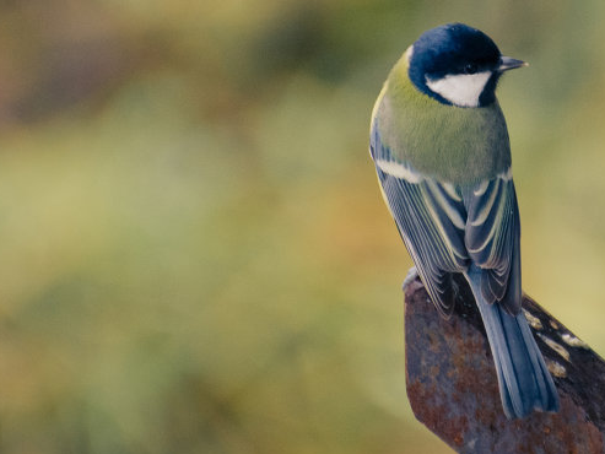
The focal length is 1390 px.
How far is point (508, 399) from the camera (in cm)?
29.1
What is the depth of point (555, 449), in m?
0.29
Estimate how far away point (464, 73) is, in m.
0.47
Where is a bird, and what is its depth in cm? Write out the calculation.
Position in the image: (459, 195)
Edge pixels: (421, 36), (516, 419)
Size in the image = √((516 - 421)² + (419 - 36)²) = 395 px
Physical size ≈ 12.8 cm
Distance from the camera = focal length · physical size / size in the image = 1390 · 12.8 / 395 = 45.0 cm
